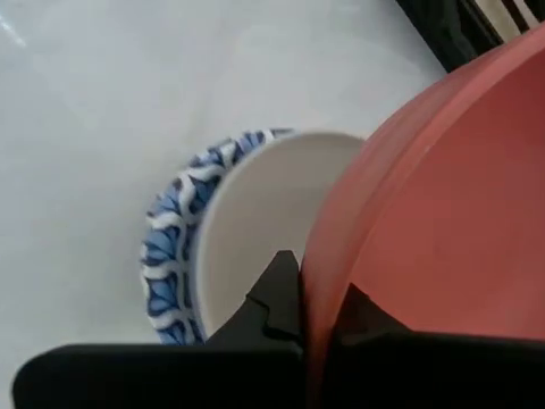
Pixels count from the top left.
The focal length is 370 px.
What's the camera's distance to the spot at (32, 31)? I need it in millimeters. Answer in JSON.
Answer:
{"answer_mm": 275}
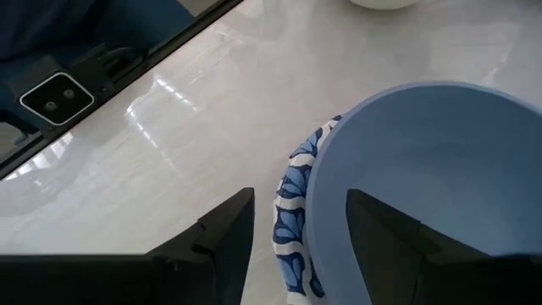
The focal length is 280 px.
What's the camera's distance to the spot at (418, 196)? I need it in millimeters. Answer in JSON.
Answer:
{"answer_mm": 195}
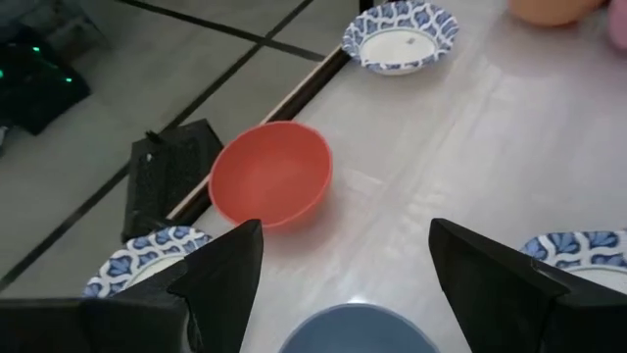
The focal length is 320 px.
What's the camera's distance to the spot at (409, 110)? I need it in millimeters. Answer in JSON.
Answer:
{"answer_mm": 478}
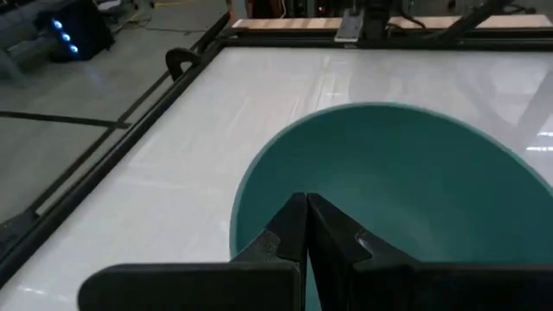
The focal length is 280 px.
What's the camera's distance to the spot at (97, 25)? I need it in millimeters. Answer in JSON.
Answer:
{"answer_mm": 2671}
